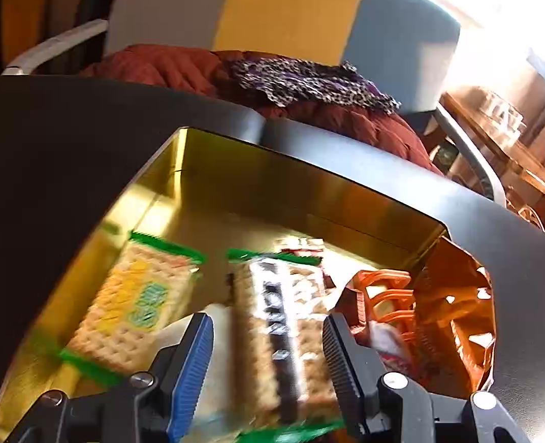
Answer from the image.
The gold-lined box at (299, 183) is at a depth of 28.6 centimetres.
Between the spot at pixel (194, 289) and the spot at pixel (320, 155), the one closer to the camera is the spot at pixel (194, 289).
Relative to the camera, the spot at pixel (315, 360) sits at a depth of 14.1 centimetres.
